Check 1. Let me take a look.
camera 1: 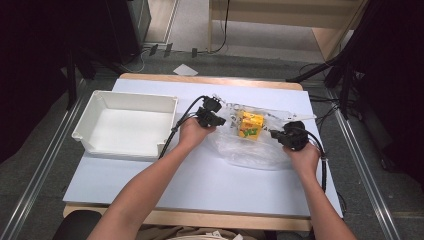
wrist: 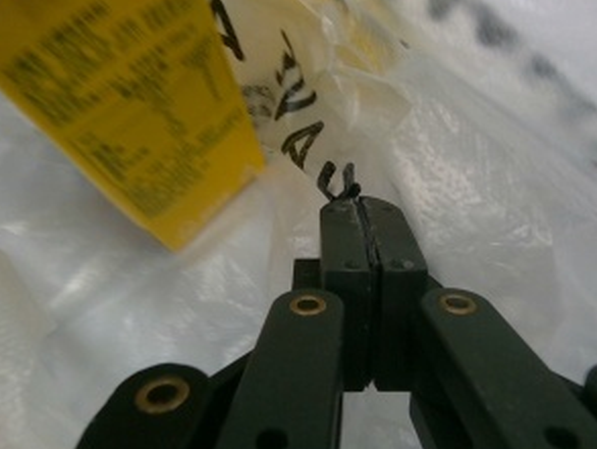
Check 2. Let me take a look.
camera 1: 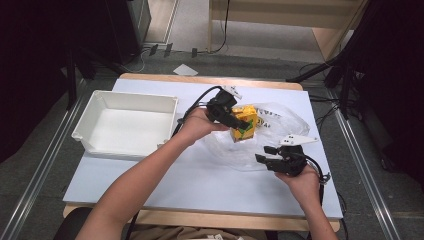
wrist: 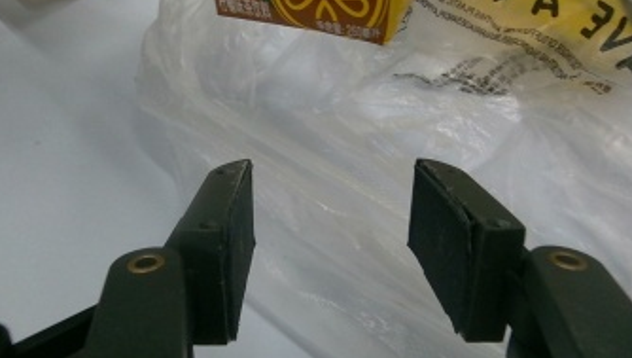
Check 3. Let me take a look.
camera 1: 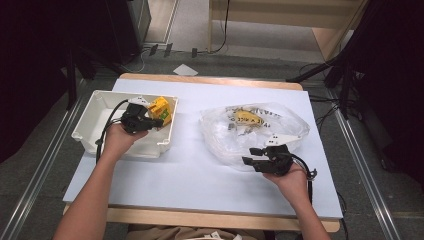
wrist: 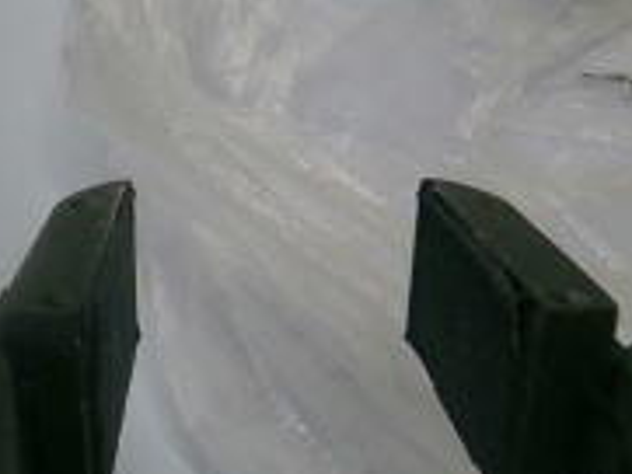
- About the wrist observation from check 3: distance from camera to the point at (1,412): 2.5 inches.
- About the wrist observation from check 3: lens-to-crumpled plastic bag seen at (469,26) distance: 7.8 inches.
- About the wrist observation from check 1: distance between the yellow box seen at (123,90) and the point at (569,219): 5.2 inches.
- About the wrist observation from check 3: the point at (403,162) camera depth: 7.3 inches.
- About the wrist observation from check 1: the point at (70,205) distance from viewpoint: 6.3 inches.
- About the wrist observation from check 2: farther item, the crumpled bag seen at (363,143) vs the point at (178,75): The point at (178,75).
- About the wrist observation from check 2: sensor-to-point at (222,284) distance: 2.9 inches.
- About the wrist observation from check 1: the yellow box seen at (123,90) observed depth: 3.6 inches.
